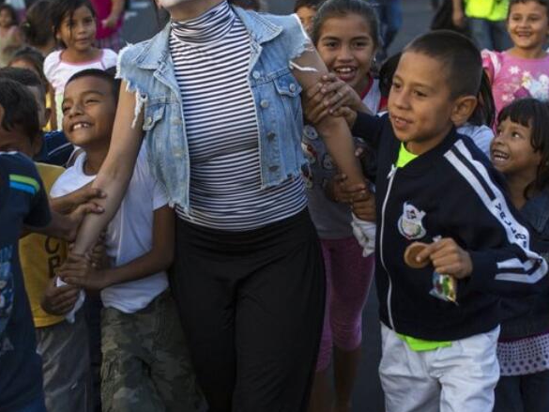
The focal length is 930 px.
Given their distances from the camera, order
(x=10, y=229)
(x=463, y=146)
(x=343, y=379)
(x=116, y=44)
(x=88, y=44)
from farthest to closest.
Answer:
(x=116, y=44), (x=88, y=44), (x=343, y=379), (x=463, y=146), (x=10, y=229)

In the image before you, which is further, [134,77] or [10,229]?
[134,77]

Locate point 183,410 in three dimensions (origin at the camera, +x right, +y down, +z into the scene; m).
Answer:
(-0.34, 0.76, 3.40)

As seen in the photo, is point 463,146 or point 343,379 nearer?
point 463,146

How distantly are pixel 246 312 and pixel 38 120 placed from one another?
45.1 inches

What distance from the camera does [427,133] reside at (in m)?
2.94

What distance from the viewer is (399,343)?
3120mm

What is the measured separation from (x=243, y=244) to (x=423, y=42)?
877 millimetres

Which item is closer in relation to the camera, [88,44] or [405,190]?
[405,190]

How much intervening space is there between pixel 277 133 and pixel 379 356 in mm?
2492

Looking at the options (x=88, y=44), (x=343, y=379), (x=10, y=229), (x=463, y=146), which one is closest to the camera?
(x=10, y=229)

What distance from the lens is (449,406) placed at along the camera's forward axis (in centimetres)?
297

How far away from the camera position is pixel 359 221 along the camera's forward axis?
10.9 ft

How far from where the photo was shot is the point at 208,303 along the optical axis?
3160 millimetres

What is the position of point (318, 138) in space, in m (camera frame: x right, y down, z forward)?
(0.18, -0.27, 3.76)

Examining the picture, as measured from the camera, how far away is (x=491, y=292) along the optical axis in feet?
9.26

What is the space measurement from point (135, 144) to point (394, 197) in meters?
0.87

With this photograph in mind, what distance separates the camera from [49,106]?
5.21 meters

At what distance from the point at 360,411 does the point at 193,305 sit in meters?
1.64

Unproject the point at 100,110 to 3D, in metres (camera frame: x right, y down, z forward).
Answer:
(-0.63, -0.35, 3.34)

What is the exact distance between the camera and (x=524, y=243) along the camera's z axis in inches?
115

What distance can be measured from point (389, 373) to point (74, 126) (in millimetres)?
1413

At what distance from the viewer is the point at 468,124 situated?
11.1 feet
